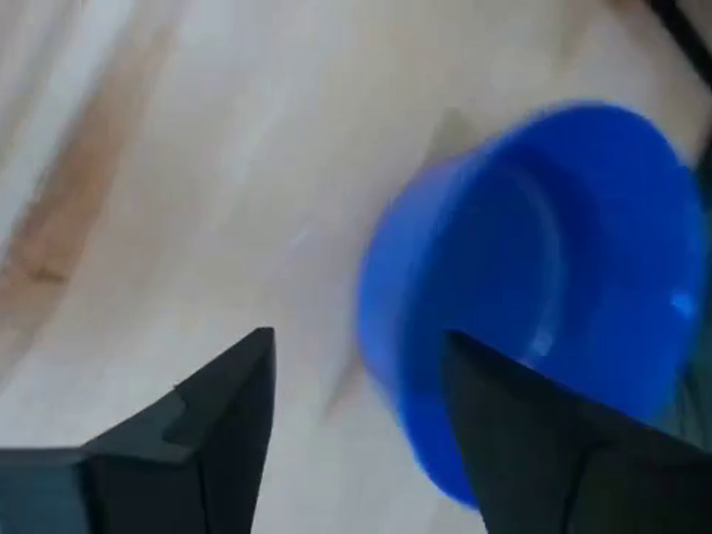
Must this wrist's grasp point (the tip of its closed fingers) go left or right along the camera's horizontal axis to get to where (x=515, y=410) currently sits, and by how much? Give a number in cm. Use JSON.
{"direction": "right", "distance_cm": 2.2}

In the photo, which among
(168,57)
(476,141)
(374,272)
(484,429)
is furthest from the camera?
(476,141)

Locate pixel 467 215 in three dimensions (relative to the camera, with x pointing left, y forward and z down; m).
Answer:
(-0.036, 0.158, -0.016)

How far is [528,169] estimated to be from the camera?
0.158 meters

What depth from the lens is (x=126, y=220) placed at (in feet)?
0.382

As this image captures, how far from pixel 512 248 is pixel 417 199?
5.0 cm

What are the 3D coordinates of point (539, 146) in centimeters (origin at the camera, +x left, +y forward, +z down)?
(-5.4, 14.6, -3.6)

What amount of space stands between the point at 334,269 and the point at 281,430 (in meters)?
0.053

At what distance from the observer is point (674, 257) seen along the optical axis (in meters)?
0.152

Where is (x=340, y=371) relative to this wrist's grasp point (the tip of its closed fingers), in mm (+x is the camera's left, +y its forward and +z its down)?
(7, 46, 14)

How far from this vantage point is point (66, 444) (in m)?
0.118

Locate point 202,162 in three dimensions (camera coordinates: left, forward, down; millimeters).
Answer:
(40, 124, -27)

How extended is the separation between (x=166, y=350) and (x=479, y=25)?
14.1 cm

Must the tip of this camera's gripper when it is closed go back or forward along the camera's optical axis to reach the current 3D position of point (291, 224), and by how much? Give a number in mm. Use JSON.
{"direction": "forward", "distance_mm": 29}

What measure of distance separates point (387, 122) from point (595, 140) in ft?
0.191

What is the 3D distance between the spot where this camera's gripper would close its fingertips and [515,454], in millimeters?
42

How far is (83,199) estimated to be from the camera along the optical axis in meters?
0.111

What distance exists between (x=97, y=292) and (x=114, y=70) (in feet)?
0.178

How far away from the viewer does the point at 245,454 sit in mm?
76

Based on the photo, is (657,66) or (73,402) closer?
(73,402)

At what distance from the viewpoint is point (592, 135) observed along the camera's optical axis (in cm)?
13.6

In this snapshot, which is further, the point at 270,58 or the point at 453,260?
the point at 453,260

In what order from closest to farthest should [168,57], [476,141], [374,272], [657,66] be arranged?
[168,57] → [374,272] → [476,141] → [657,66]

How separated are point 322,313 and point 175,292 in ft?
0.147

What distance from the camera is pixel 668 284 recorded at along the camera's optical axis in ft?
0.509

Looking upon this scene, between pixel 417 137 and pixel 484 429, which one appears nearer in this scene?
pixel 484 429

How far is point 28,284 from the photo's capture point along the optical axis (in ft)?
0.354
